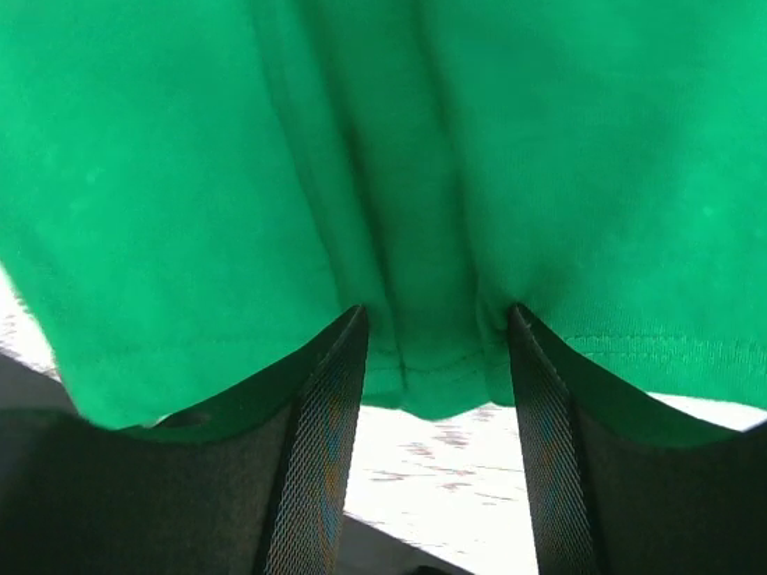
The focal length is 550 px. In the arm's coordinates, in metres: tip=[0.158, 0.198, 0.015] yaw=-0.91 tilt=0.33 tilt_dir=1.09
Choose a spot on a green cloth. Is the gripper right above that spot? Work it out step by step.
Green cloth: at (278, 115)
Spot straight below the gripper: (436, 314)
Error right in the image ≈ -0.038 m
Error up in the image ≈ 0.052 m
Image right, in the arm's axes = (cos(yaw), sin(yaw)) = (cos(-0.91), sin(-0.91)) = (0.614, -0.790)
Image up, in the arm's axes = (-sin(yaw), cos(yaw)) = (0.790, 0.614)
Move = error right · image right + error up · image up = -0.038 · (0.614, -0.790) + 0.052 · (0.790, 0.614) = (0.018, 0.062) m
New position = tip + move = (0.158, 0.198) + (0.018, 0.062) = (0.176, 0.260) m
Length of the move = √(0.018² + 0.062²) = 0.065 m
Lined up (within 0.02 m)? 0.065 ≥ 0.02, so no
